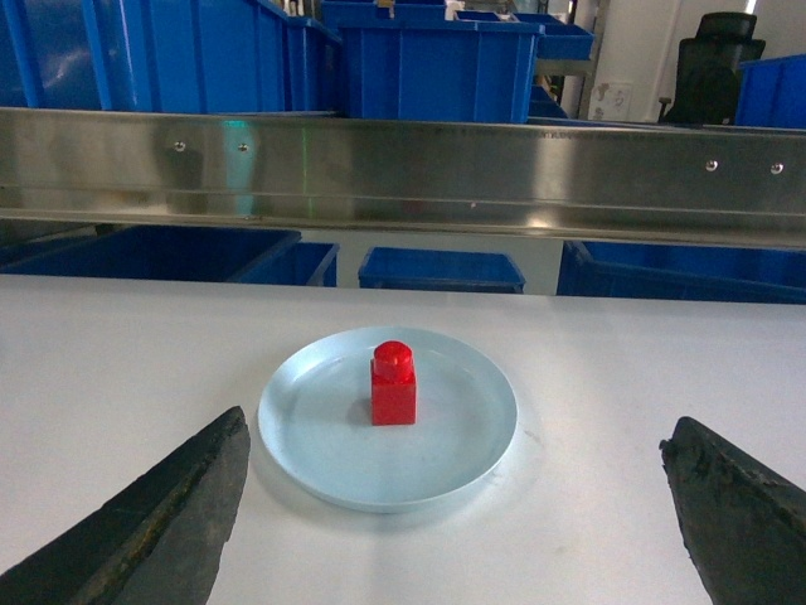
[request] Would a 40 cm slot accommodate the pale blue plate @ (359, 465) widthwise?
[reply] Yes
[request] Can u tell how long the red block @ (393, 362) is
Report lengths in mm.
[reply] 61 mm
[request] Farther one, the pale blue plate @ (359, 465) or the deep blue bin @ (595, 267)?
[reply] The deep blue bin
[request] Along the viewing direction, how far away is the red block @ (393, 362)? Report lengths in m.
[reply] 0.343 m
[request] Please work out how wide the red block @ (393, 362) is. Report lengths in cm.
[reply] 2.9 cm
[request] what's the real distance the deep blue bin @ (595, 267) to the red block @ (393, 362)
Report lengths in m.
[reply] 0.534 m
